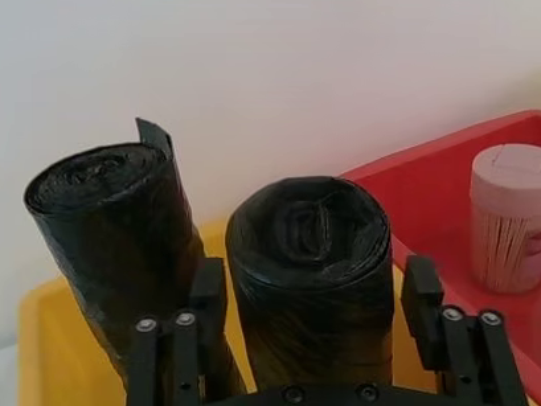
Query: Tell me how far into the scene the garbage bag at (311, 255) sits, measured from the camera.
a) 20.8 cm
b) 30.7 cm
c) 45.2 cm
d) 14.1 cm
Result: d
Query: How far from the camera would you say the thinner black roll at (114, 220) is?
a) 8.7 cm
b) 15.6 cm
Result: b
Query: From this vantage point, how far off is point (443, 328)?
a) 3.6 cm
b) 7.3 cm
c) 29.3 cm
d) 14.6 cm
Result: d
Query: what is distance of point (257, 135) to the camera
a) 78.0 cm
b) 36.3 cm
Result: b
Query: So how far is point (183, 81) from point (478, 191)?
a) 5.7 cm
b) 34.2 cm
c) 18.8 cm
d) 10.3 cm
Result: c
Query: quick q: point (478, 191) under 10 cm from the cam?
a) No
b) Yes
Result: a
